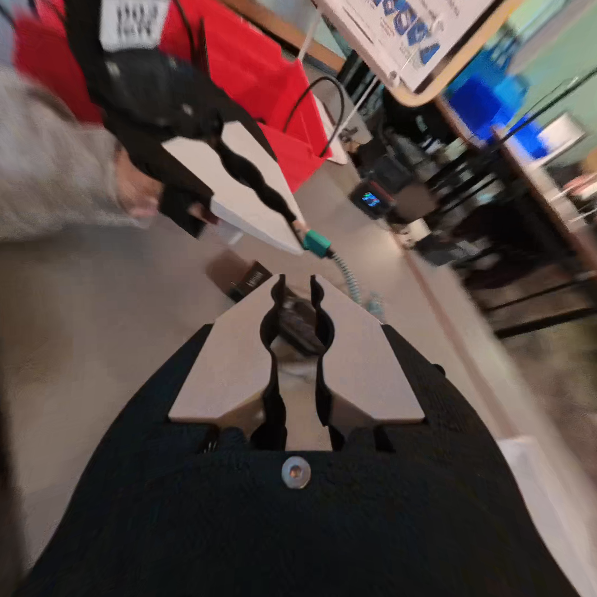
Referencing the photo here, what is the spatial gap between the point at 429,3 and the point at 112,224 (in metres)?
0.550

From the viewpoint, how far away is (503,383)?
524 mm

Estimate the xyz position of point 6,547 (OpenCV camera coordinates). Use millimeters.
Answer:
(-166, 141, 142)

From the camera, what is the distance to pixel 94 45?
0.142m

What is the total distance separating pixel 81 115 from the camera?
0.230 metres

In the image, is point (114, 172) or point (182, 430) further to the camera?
point (114, 172)

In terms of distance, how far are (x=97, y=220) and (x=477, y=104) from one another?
6.548 feet

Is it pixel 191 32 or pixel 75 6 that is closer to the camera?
pixel 75 6

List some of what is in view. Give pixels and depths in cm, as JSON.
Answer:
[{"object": "black hub", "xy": [251, 281], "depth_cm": 27.4}]

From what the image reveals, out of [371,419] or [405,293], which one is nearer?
[371,419]

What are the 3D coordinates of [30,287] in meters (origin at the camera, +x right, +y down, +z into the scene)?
(-0.208, -0.009, 0.194)

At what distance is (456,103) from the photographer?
1.514 m

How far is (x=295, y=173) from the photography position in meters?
0.339

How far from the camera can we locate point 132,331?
0.218 metres

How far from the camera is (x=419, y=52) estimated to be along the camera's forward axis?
1.334ft

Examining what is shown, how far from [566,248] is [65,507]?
190.5cm

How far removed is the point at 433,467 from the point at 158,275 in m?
0.265

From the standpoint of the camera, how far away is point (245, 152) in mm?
168
